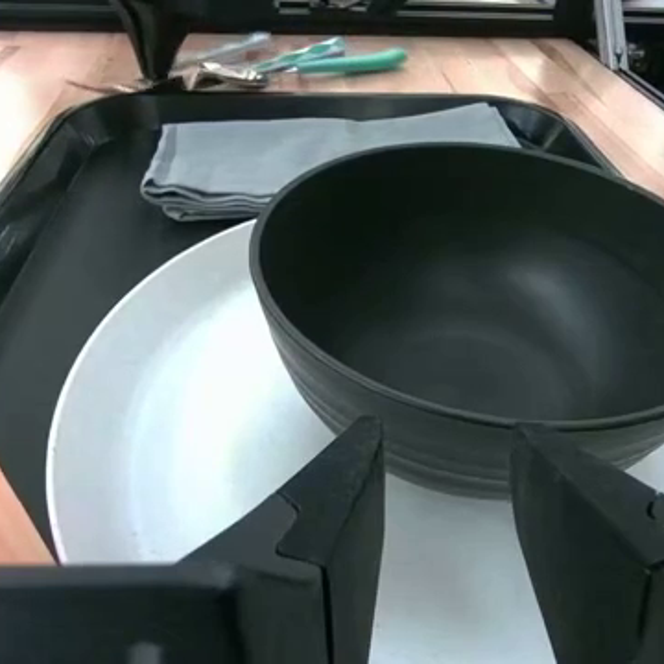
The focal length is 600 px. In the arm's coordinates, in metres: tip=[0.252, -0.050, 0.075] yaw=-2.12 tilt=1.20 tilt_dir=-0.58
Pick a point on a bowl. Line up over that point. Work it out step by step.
Bowl: pixel (509, 305)
Where the gripper would land: (410, 644)
Gap right in the picture ≈ 0.041 m
Gap up in the picture ≈ 0.122 m
Picture right, in the arm's axes = (cos(yaw), sin(yaw)) = (cos(-2.12), sin(-2.12)) = (-0.522, -0.853)
Picture up, in the arm's axes = (-sin(yaw), cos(yaw)) = (0.853, -0.522)
Move = gap right · picture right + gap up · picture up = 0.041 · (-0.522, -0.853) + 0.122 · (0.853, -0.522) = (0.083, -0.099) m
New position = tip + move = (0.252, -0.050) + (0.083, -0.099) = (0.335, -0.149) m
Distance to move = √(0.083² + (-0.099)²) = 0.129 m
Lined up before moving (within 0.02 m)? 0.129 ≥ 0.02, so no
